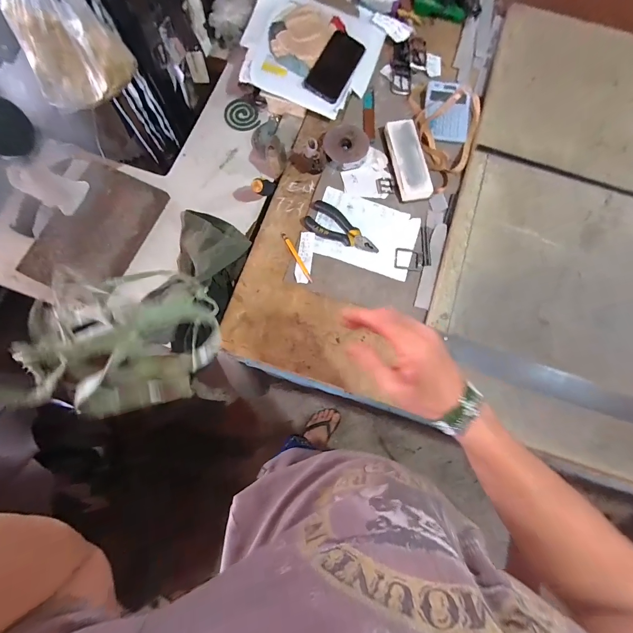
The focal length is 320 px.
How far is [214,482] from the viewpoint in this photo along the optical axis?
4.694ft

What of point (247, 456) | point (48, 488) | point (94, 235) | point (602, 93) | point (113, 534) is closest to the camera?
point (48, 488)

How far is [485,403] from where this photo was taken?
12.27 inches

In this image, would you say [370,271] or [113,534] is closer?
[370,271]

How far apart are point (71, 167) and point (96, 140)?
52.6 centimetres

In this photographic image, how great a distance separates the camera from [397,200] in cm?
67.2

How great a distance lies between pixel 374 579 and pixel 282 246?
1.784 ft

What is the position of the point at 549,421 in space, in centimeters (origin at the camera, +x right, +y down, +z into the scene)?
(42.1, 19.0, 57.3)

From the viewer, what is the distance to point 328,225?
65.2 cm

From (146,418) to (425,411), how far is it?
130.5 centimetres

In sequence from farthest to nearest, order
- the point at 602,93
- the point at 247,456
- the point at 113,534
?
1. the point at 247,456
2. the point at 113,534
3. the point at 602,93

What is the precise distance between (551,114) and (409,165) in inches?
14.39

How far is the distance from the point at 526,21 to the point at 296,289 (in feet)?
2.88

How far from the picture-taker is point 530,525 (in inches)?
11.69

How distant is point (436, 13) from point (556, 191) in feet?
1.82

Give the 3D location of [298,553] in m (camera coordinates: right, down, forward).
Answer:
(-0.014, 0.186, 0.249)

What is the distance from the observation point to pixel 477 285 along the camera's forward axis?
1.995ft

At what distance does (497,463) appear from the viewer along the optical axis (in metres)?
0.30

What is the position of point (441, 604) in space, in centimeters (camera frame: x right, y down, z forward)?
(7.7, 17.7, 19.5)

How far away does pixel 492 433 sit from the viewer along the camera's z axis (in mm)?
299

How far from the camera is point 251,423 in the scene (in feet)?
5.14

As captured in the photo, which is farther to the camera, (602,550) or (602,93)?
(602,93)

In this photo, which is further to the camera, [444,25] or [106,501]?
[106,501]
